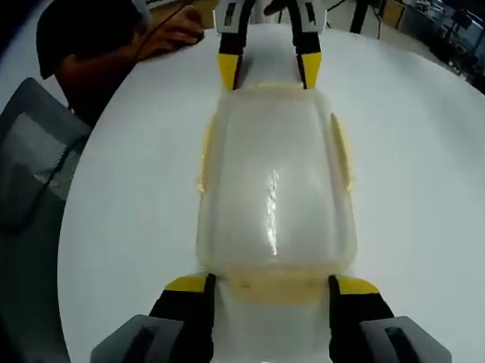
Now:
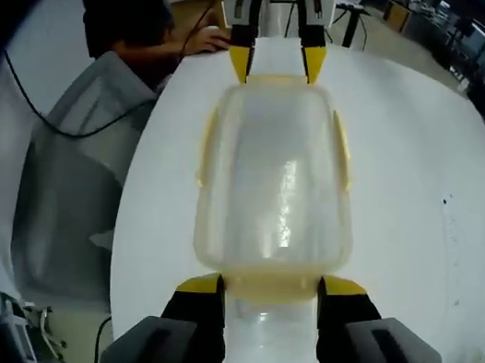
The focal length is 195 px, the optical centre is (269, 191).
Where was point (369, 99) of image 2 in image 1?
[415, 113]
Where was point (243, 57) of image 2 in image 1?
moved
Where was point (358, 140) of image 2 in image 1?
[415, 201]
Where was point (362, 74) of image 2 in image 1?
[393, 71]
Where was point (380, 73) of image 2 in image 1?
[412, 70]
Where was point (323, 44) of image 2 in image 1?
moved
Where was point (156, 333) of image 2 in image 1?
on the gripper
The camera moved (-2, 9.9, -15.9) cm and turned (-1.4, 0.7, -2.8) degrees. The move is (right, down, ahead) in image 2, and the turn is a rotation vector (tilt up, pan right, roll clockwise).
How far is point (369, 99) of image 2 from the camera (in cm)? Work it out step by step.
In image 1: (415, 113)
Lens distortion: too large to triangulate
Estimated depth ≈ 34.8 cm
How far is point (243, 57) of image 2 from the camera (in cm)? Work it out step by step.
In image 1: it moved, so can't triangulate
Estimated depth ≈ 15.6 cm
